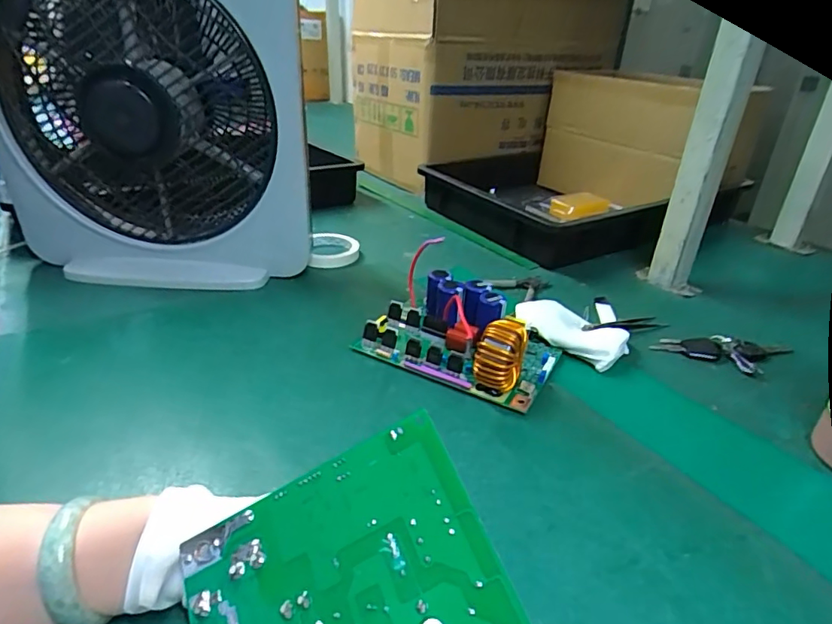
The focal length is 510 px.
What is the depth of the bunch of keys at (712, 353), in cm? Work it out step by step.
Edges: (650, 346), (792, 352)
Real size ≈ 16.3 cm
Size in the image = √((792 − 650)² + (352 − 346)²) = 142 px
Depth = focal length × real size ÷ size in the image = 510 × 16.3 ÷ 142 = 58.5 cm
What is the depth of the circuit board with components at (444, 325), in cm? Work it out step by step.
Edges: (389, 302), (533, 403)
Real size ≈ 18.9 cm
Size in the image = √((533 − 389)² + (403 − 302)²) = 176 px
Depth = focal length × real size ÷ size in the image = 510 × 18.9 ÷ 176 = 54.8 cm
